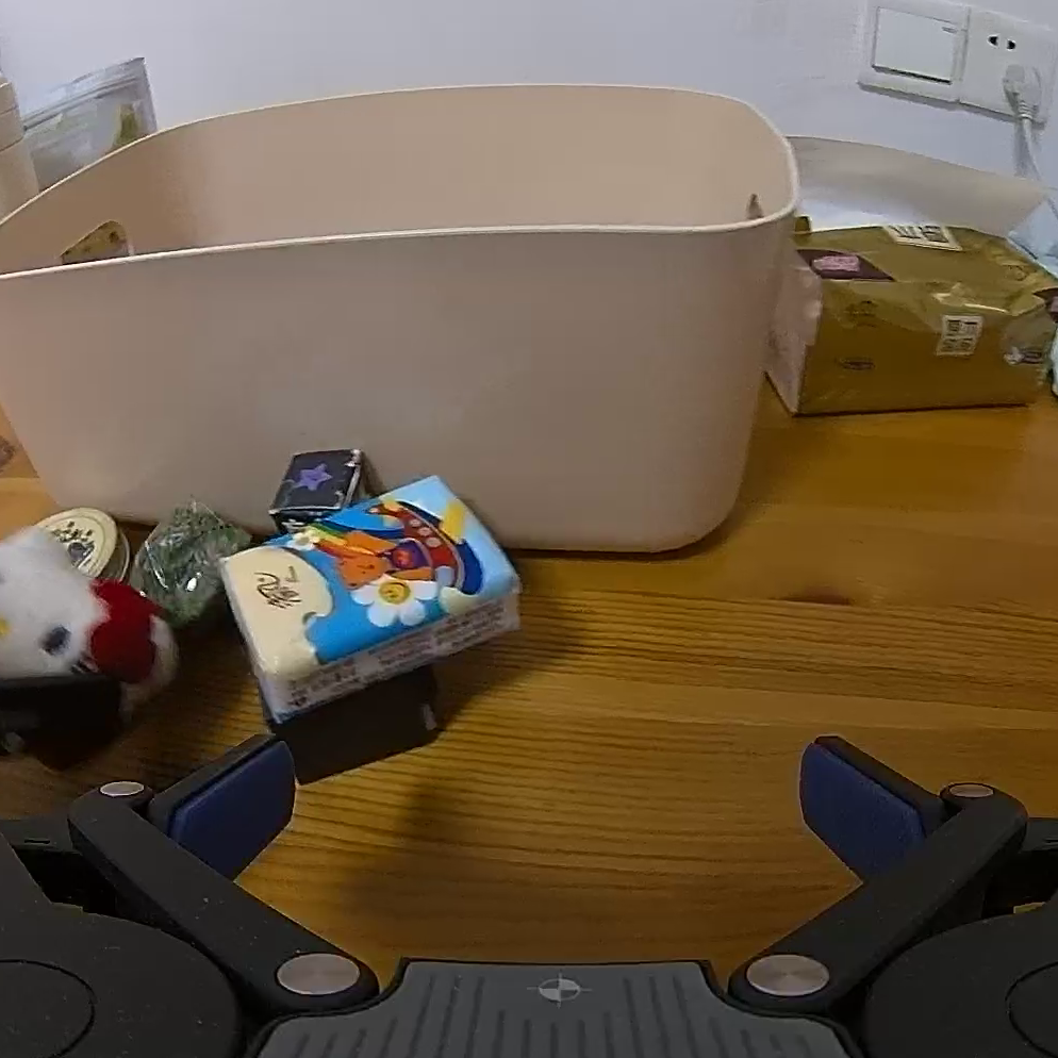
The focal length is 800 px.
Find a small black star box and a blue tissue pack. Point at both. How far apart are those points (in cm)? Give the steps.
Small black star box: pixel (317, 489), depth ≈ 21.6 cm
Blue tissue pack: pixel (368, 593), depth ≈ 18.2 cm
Gap across the image ≈ 3.6 cm
Depth gap = 21.6 − 18.2 = 3.4 cm
Distance = √(gap across the image² + depth gap²) = √(3.6² + 3.4²) = 5.0 cm
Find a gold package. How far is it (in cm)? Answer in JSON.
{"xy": [928, 328], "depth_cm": 28.8}
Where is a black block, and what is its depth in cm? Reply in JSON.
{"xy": [368, 731], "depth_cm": 19.9}
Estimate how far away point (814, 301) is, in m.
0.285
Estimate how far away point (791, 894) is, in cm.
17.9
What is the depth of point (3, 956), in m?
0.050
